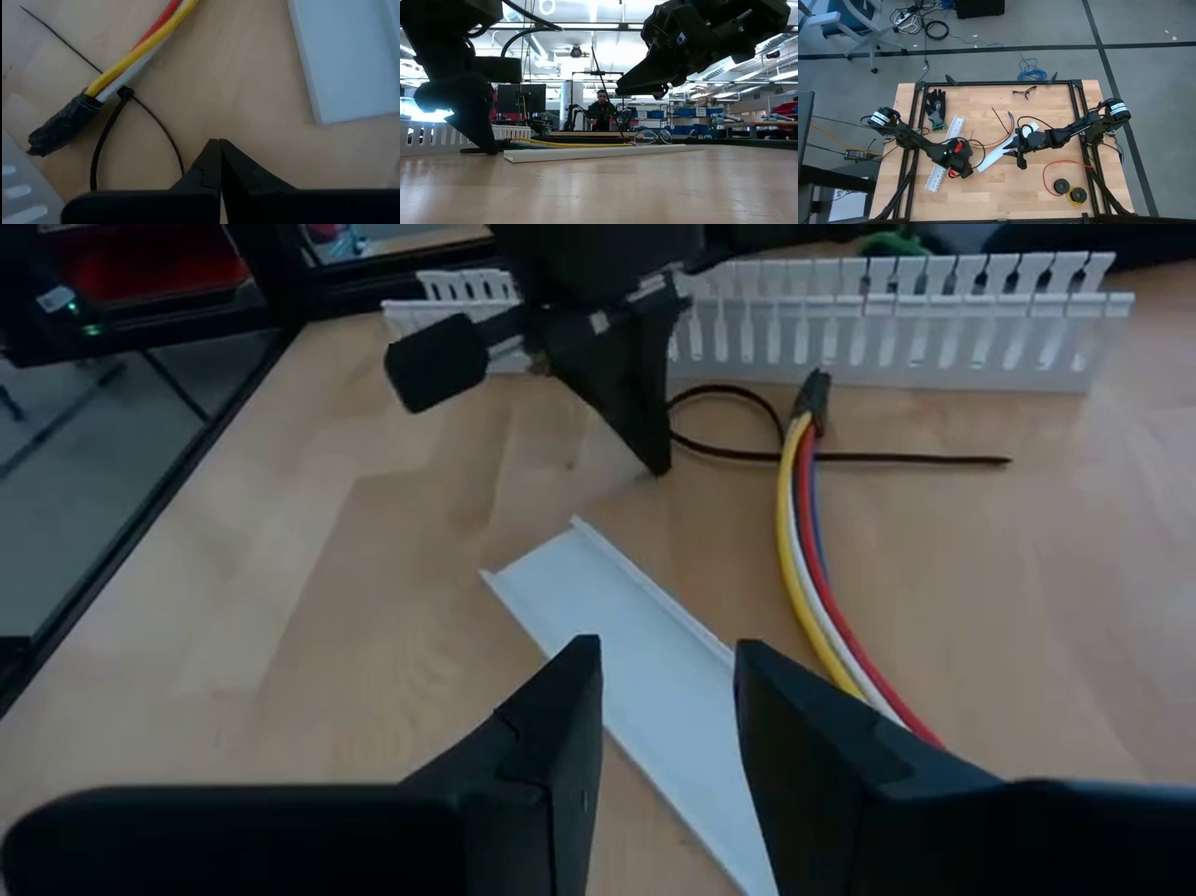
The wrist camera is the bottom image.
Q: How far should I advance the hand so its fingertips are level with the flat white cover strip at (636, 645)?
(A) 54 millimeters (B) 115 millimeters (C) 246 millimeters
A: B
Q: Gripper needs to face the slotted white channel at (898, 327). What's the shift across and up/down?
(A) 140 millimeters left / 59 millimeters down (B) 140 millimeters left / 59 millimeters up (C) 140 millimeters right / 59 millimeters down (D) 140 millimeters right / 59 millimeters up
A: D
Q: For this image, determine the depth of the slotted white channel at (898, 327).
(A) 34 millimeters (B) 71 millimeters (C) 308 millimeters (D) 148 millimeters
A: C
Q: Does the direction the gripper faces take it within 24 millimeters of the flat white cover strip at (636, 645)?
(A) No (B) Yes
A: A
